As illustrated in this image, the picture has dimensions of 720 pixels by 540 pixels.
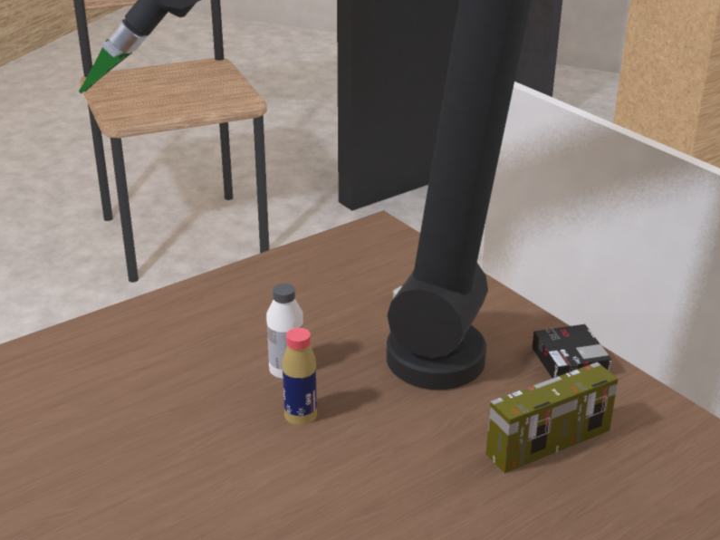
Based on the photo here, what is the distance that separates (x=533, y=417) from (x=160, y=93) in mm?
1873

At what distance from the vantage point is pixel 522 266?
2.031m

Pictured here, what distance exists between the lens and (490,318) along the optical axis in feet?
5.182

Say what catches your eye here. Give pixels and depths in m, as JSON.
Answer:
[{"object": "box", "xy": [569, 349], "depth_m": 1.459}, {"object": "bottle", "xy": [299, 378], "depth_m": 1.325}]

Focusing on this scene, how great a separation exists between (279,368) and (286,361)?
12.3 cm

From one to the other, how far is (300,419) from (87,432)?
0.899 ft

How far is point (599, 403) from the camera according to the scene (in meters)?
1.317

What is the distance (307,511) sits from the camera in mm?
1230

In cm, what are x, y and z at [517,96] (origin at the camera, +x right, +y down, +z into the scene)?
(28.5, -31.4, 189.4)

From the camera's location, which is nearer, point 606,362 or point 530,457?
point 530,457

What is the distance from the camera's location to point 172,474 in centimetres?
128.3

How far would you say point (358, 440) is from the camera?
52.68 inches

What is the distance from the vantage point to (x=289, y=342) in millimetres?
1310

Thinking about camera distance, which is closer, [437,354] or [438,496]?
[438,496]

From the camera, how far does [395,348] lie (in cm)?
145.2

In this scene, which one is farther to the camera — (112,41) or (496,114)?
(112,41)

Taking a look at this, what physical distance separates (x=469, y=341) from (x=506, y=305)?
0.165 m

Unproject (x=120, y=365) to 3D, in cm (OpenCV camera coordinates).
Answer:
(-33.6, 13.4, 147.3)
